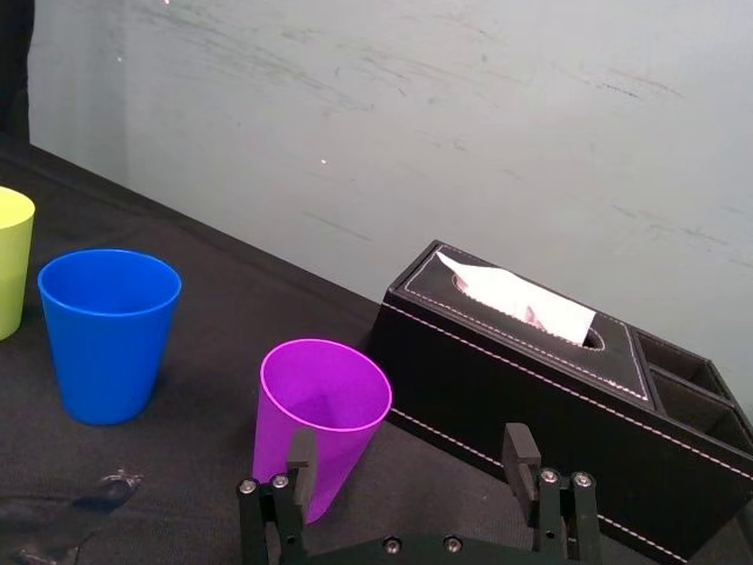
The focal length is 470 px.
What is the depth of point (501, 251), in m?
0.666
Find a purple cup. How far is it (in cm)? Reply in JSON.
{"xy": [322, 387], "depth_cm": 25.7}
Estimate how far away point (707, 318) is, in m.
0.606
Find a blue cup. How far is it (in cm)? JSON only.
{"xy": [108, 299], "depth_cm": 26.6}
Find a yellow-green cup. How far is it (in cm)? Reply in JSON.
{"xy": [17, 208], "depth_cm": 27.7}
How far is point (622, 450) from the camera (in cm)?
27.3
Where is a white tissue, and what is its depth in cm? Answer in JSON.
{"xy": [498, 288], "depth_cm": 32.9}
